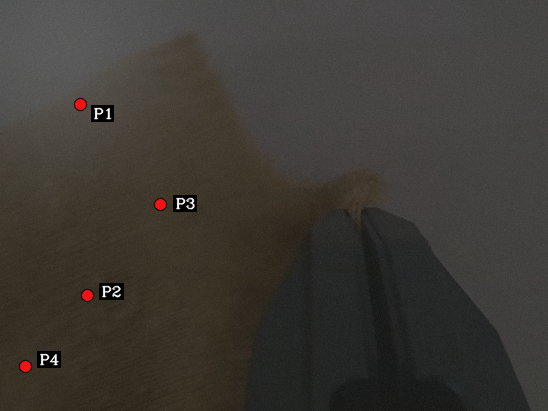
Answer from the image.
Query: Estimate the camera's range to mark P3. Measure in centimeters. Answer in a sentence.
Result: The camera is 10.3 cm from mark P3.
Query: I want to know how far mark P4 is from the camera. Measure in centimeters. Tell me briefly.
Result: Estimated at 8.8 cm.
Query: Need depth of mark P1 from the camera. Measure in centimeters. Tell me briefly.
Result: Looks like 11.2 cm.
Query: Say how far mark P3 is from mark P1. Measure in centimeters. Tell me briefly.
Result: Around 3.2 cm.
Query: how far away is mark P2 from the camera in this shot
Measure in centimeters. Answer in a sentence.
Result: Its depth is about 9.3 cm.
